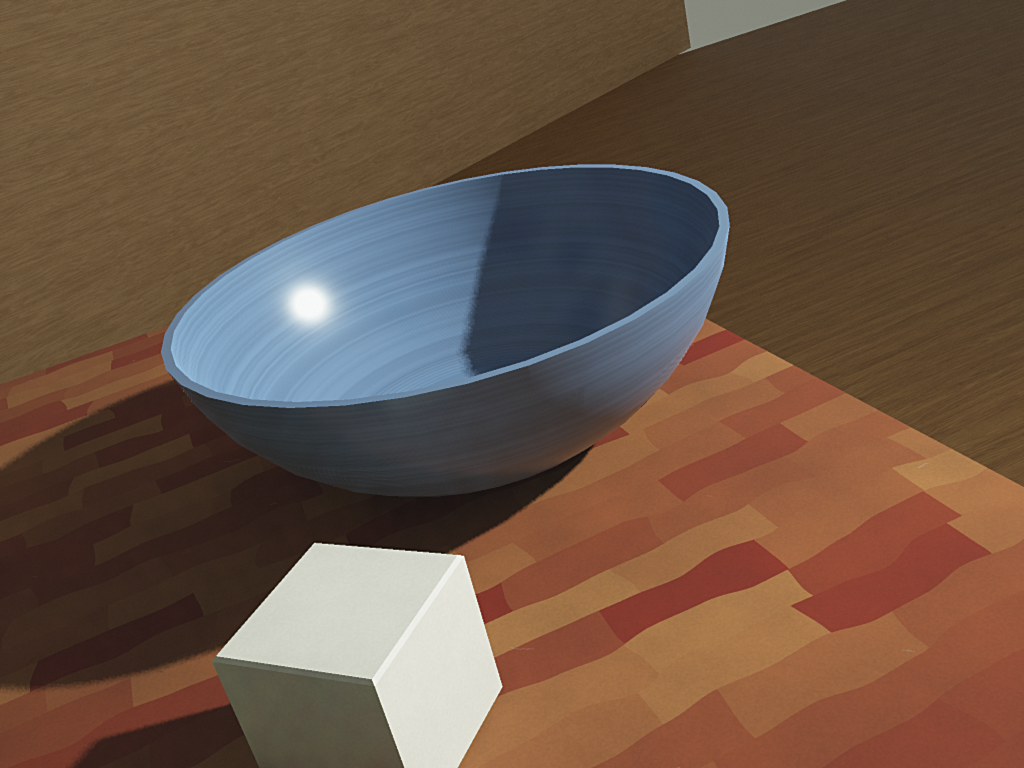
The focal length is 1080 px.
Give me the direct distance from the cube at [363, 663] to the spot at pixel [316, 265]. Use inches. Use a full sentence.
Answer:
The cube at [363, 663] and the spot at pixel [316, 265] are 9.0 inches apart.
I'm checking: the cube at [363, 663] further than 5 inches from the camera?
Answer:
yes
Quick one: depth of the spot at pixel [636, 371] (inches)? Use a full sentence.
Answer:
The spot at pixel [636, 371] is at a depth of 11.4 inches.
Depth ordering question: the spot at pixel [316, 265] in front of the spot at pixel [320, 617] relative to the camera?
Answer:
no
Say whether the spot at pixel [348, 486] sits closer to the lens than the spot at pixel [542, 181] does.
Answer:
yes
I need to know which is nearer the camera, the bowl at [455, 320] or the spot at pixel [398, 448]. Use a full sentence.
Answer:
Of the two, the bowl at [455, 320] and the spot at pixel [398, 448], the one nearest the camera is the spot at pixel [398, 448].
